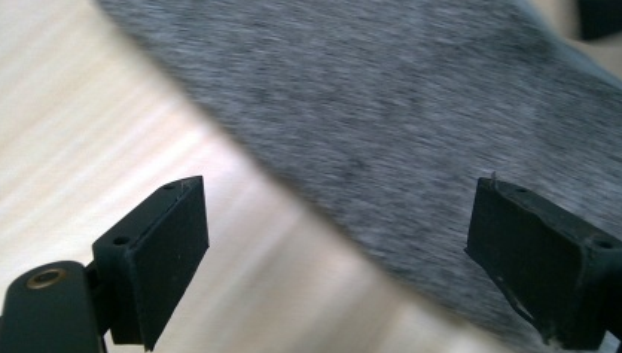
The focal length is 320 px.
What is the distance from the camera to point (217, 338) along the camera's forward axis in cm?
11.9

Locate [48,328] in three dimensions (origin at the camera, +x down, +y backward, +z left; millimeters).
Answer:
(23, -49, 40)

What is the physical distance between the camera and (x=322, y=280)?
0.417 ft

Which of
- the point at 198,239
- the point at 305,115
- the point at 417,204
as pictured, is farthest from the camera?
the point at 305,115

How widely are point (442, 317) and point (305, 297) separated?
0.172 ft

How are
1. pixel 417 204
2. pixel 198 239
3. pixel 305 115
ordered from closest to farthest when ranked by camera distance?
pixel 198 239 → pixel 417 204 → pixel 305 115

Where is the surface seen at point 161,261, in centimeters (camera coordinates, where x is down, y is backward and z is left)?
(1.9, -7.1, 3.3)

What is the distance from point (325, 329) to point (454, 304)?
0.156 ft

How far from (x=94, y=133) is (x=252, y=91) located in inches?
2.97

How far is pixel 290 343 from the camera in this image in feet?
0.39

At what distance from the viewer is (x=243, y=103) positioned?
0.499ft

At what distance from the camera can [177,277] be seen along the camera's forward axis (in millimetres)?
78

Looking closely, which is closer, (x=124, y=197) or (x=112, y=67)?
(x=124, y=197)

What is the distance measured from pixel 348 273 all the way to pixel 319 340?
0.088ft

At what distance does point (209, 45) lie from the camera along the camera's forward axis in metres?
0.16

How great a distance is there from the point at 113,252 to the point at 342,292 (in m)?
0.09

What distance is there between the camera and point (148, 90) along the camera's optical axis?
0.16 meters

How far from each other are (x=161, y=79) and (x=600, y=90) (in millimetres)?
198

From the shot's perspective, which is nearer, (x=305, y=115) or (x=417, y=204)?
(x=417, y=204)

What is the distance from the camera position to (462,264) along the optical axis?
112 millimetres

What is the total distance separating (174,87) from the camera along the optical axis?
0.16 metres

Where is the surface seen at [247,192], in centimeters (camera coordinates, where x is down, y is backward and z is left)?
(0.7, -14.0, 2.7)
